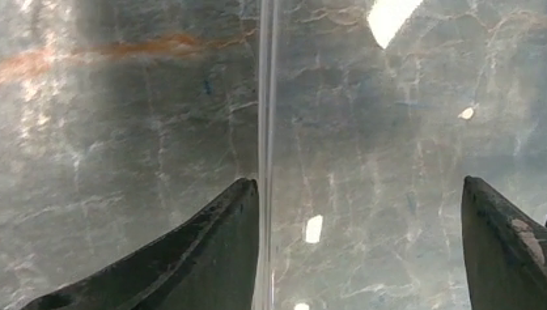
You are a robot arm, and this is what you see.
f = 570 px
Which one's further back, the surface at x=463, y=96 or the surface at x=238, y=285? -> the surface at x=463, y=96
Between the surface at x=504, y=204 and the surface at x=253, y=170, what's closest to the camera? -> the surface at x=504, y=204
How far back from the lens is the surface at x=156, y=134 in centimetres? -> 15.1 cm
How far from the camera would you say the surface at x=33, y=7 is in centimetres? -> 13.3 cm
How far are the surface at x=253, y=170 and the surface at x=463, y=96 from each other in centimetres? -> 6.5 cm
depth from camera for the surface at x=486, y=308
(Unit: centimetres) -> 11.4 cm
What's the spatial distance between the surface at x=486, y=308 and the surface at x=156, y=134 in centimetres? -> 9.0 cm
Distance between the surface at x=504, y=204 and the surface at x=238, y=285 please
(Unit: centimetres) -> 5.8 cm
